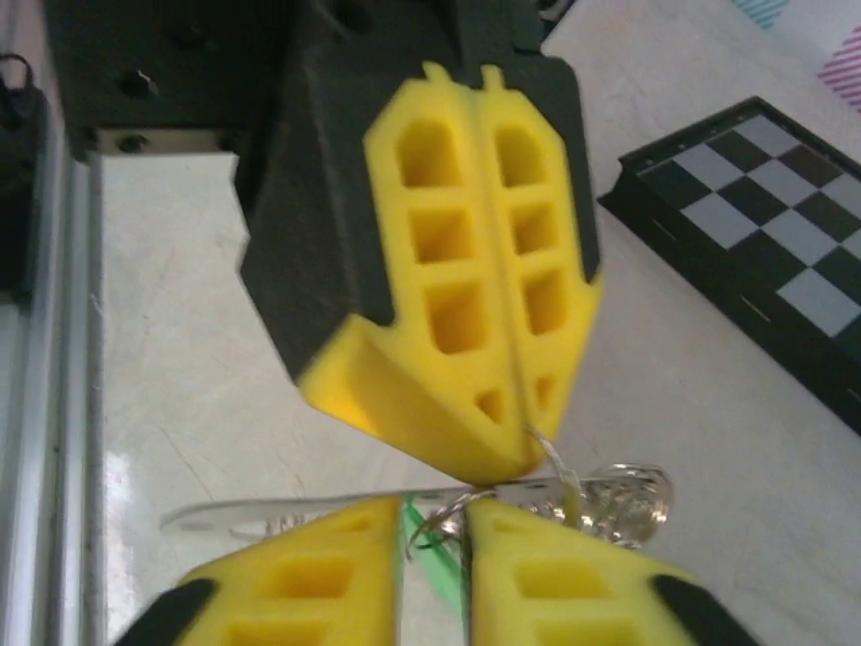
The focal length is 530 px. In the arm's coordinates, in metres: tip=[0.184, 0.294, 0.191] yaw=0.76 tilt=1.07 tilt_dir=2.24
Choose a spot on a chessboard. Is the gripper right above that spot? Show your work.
Chessboard: at (743, 198)
Going straight down, the gripper lands at: (371, 627)
Error right in the image ≈ 0.247 m
Error up in the image ≈ 0.264 m
Image right, in the arm's axes = (cos(yaw), sin(yaw)) = (cos(0.76), sin(0.76)) = (0.725, 0.689)
Image up, in the arm's axes = (-sin(yaw), cos(yaw)) = (-0.689, 0.725)
Move = error right * image right + error up * image up = 0.247 * (0.725, 0.689) + 0.264 * (-0.689, 0.725) = (-0.003, 0.362) m
New position = tip + move = (0.184, 0.294) + (-0.003, 0.362) = (0.181, 0.656) m
Distance to move = sqrt((-0.003)^2 + 0.362^2) = 0.362 m
Lined up (within 0.02 m)? 0.362 >= 0.02, so no
